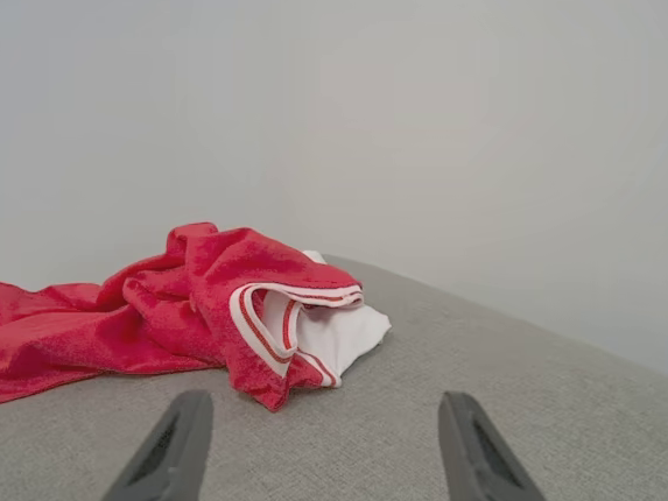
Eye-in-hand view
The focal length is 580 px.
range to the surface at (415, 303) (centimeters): 45.4
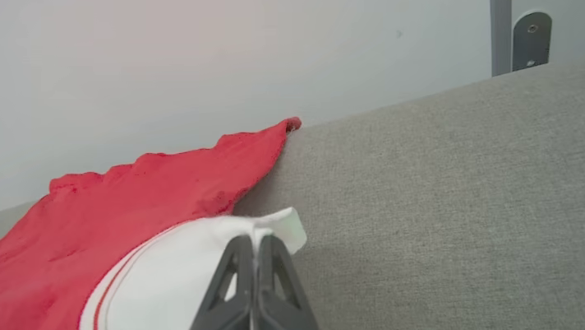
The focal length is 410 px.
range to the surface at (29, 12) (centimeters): 50.2
